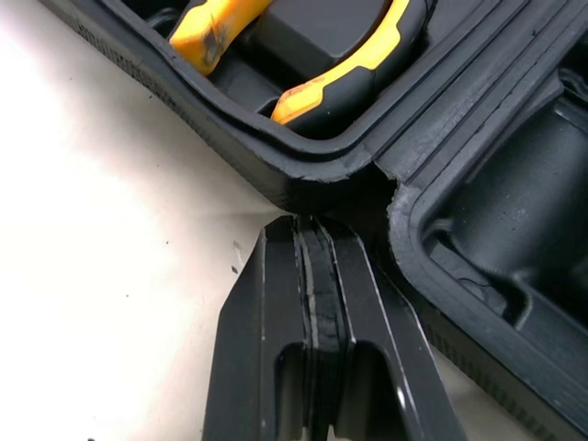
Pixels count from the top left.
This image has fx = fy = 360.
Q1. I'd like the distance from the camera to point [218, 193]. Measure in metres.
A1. The z-distance from the camera to point [218, 193] is 0.110 metres.

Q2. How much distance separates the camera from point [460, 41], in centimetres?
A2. Point [460, 41] has a depth from the camera of 9.4 centimetres.

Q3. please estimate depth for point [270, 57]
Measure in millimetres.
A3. The range from the camera to point [270, 57] is 110 millimetres.

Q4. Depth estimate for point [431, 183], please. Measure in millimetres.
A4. The estimated depth of point [431, 183] from the camera is 75 millimetres.

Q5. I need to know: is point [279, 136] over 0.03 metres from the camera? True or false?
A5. True

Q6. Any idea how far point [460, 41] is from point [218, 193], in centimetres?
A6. Going straight from point [460, 41] to point [218, 193] covers 7.9 centimetres.

